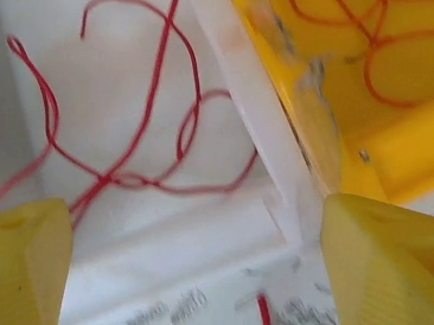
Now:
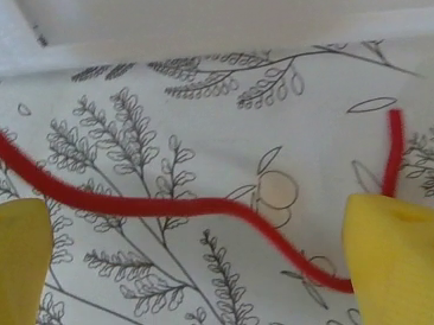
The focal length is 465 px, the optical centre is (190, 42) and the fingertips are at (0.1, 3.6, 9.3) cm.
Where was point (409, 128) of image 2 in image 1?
[273, 309]
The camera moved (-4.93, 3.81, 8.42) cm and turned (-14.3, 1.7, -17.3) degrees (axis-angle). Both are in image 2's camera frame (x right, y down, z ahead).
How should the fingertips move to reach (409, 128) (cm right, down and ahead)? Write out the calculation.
Same point in image 1: (273, 309)
Lens distortion: small
Corrected for the turn = (273, 309) rotated by (14.3, -1.7, 17.3) degrees = (193, 181)
Disparity in x = 193 - 409 = -216 px
Pixels from centre = 193 - 190 = 3 px
Depth = (focal length * move right - pixels from centre * move ahead) / disparity = (465 * (-4.93) - 3 * 8.42) / (-216) = (-2292.45 - 25.26) / (-216) = -2317.71 / (-216) = 10.7 cm
Right of the camera = (x - centre x) * depth / focal length = (409 - 190) * 10.7 / 465 = 5.0 cm
Down from the camera = (y - centre y) * depth / focal length = (128 - 42) * 10.7 / 465 = 2.0 cm
Offset = (right, down, depth) - fingertips = (5.0, 2.0, 10.7) - (0.1, 3.6, 9.3) = (4.9, -1.6, 1.4) cm
Between the fingers? no
